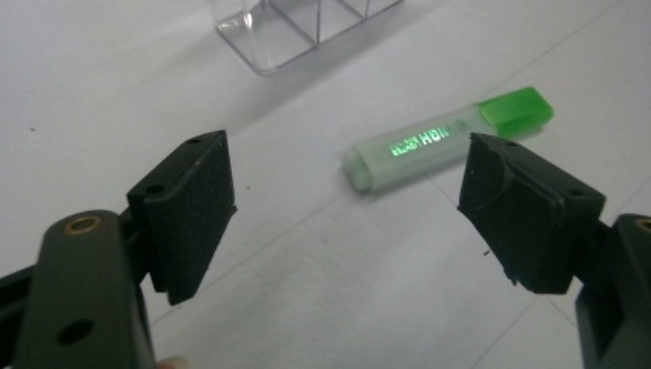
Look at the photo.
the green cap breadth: 23 millimeters.
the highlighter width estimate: 24 millimeters.
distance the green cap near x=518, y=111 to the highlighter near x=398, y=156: 75 millimeters.
